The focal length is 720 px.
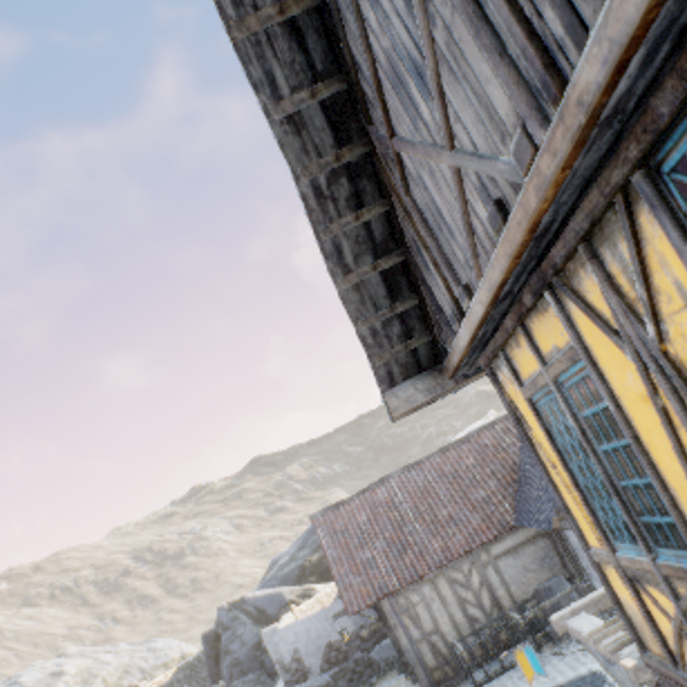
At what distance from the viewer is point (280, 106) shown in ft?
16.6

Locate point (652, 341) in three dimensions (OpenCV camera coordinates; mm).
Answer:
(1386, -6, 3092)

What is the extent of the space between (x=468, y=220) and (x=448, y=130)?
556 millimetres

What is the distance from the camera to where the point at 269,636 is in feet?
86.3

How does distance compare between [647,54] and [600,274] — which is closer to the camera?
[647,54]

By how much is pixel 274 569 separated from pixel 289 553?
1.31m

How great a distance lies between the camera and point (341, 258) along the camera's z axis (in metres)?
5.85

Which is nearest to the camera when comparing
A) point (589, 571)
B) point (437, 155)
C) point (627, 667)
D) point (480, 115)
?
point (480, 115)

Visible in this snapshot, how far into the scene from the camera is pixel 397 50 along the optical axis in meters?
3.90

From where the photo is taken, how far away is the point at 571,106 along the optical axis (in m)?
2.32

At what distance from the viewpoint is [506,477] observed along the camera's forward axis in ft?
70.7

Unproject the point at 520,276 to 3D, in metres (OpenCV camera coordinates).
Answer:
(0.99, -0.36, 3.91)

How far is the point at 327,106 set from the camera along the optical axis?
5193mm

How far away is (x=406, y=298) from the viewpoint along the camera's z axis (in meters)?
6.23

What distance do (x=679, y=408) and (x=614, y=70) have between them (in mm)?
1708

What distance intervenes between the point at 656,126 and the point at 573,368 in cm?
211

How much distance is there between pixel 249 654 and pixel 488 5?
3564cm

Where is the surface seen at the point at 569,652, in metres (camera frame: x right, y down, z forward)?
(5.51, 7.49, 16.51)

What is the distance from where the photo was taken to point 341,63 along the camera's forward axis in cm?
503

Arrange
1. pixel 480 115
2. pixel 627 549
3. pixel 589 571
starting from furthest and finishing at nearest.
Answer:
pixel 589 571 > pixel 627 549 > pixel 480 115

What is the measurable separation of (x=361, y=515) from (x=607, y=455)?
18.9m

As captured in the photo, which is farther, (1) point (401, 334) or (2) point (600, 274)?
(1) point (401, 334)

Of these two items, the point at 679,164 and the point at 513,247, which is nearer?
the point at 679,164
